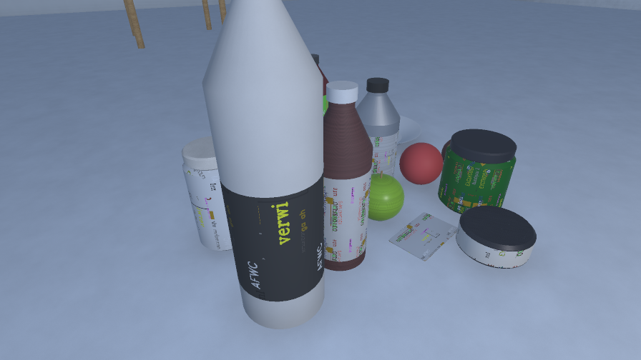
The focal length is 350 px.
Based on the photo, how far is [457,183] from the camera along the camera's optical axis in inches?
18.87

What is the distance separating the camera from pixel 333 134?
0.34 m

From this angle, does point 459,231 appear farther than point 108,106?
No

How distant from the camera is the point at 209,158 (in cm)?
37.4

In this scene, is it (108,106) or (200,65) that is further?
(200,65)

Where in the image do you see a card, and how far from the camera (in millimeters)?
[423,236], 461 millimeters

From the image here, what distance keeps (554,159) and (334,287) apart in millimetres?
499

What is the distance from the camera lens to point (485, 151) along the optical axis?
0.45 m

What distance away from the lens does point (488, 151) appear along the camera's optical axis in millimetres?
450

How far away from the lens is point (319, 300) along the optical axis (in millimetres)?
358

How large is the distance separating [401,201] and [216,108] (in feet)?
0.97

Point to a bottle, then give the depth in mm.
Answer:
(345, 178), 346 mm

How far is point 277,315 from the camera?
1.100 ft

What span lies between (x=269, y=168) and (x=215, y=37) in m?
1.74

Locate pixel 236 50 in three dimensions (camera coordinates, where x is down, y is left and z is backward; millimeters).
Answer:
(-83, 53, -226)

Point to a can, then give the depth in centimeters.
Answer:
[495, 236], 40.7 centimeters

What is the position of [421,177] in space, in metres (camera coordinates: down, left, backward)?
(-0.004, -0.153, -0.536)

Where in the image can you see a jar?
(476, 169)

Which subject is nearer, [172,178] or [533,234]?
[533,234]

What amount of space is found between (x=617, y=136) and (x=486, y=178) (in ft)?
1.55

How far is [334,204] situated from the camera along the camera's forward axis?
363 mm
